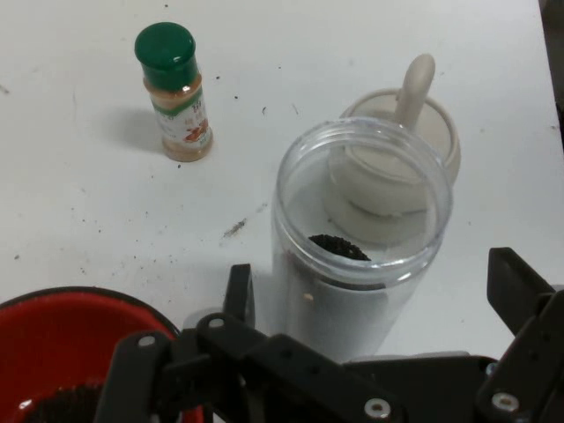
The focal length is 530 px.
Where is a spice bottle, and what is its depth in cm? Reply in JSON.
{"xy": [165, 46], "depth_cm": 32.1}
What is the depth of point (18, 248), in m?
0.367
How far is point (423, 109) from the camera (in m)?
0.328
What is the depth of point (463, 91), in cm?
44.2
